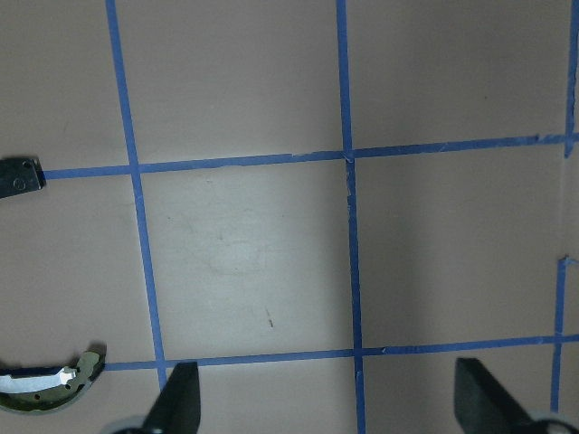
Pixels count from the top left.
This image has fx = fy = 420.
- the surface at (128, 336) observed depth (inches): 20.0
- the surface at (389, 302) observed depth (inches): 19.6
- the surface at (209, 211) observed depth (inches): 18.8
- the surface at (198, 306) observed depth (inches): 19.7
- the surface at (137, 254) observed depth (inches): 19.2
